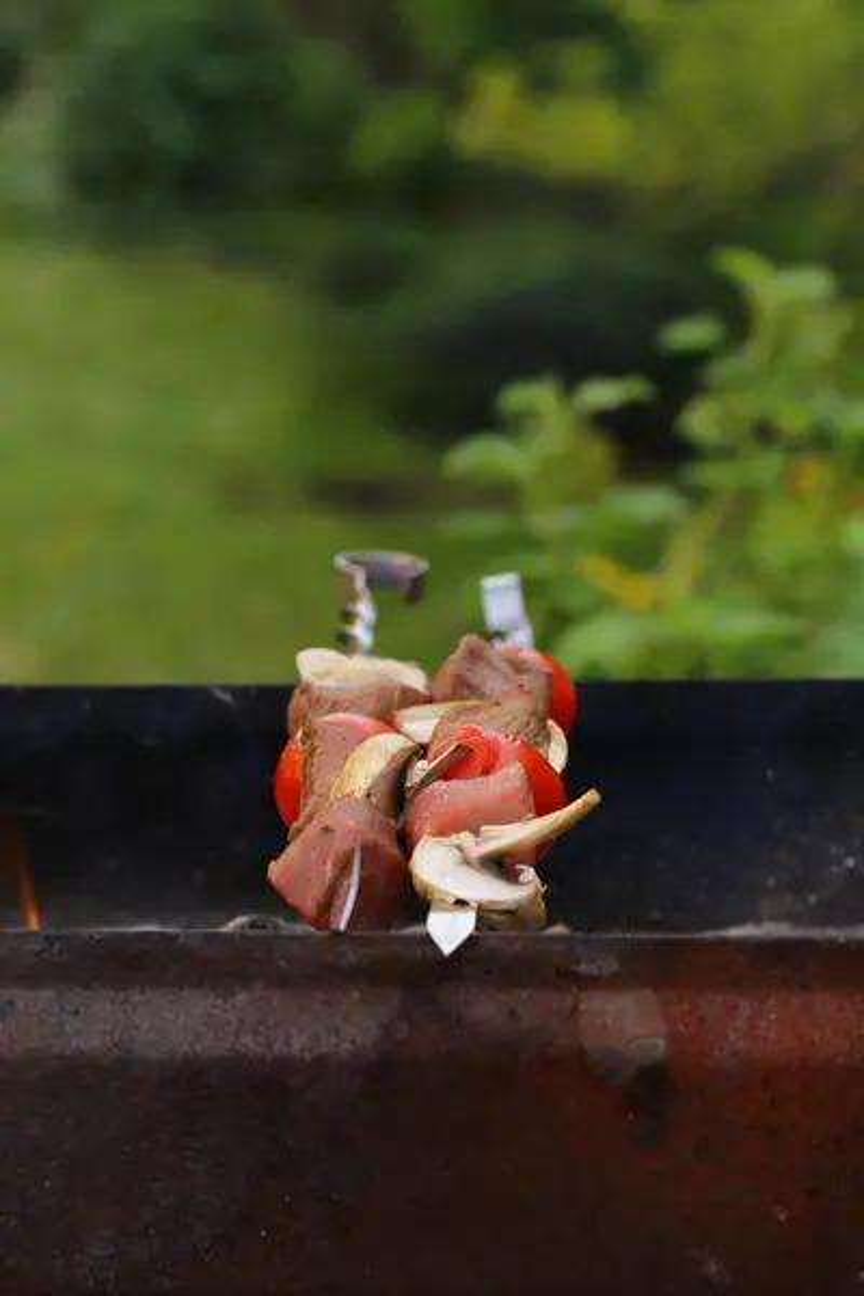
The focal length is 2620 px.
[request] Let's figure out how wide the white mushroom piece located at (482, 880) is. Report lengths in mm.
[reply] 35
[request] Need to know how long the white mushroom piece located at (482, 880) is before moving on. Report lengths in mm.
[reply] 65
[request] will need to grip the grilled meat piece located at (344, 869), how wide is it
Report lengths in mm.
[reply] 41
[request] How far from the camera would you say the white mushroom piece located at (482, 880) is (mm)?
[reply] 807
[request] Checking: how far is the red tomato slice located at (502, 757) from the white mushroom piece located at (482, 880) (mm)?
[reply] 60
